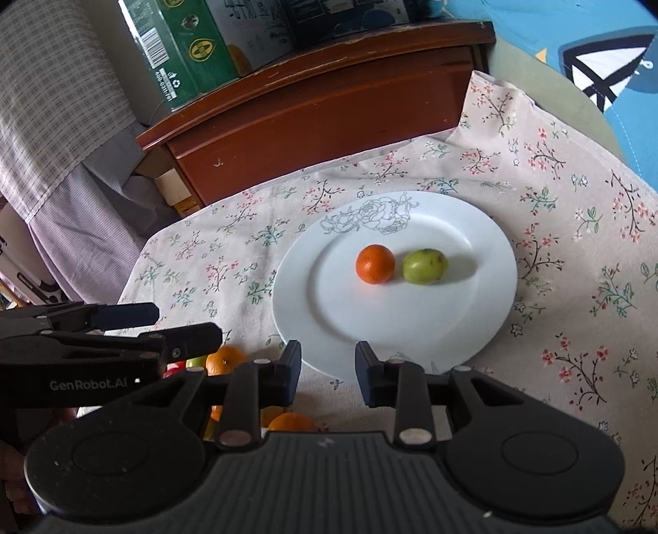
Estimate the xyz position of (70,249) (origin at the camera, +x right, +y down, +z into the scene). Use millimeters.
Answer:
(-564, -60, 503)

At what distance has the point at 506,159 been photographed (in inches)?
11.66

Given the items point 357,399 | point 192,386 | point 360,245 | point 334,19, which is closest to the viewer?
point 192,386

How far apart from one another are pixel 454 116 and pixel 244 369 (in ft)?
1.31

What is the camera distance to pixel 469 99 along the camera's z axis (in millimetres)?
291

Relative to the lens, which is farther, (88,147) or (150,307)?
(88,147)

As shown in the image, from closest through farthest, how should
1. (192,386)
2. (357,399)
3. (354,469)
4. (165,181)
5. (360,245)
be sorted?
(354,469) < (192,386) < (357,399) < (360,245) < (165,181)

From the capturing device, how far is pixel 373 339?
8.48 inches

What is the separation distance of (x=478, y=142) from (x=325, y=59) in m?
0.21

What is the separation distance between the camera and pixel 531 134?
0.762 feet

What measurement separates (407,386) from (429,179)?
0.933ft

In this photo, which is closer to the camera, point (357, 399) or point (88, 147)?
point (357, 399)

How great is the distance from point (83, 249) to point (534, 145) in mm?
795

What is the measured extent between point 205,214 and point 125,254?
0.27m

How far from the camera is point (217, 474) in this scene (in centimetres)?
4.5

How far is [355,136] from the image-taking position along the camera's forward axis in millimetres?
373

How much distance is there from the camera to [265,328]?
0.27 m

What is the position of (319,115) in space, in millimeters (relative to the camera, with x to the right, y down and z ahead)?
(-7, -204, 350)

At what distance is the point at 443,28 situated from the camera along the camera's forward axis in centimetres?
24.4

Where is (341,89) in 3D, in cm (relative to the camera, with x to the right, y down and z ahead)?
(2.0, -22.8, 32.3)

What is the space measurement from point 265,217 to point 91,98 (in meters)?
0.51

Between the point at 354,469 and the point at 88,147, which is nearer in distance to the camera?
the point at 354,469

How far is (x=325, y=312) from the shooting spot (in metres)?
0.25
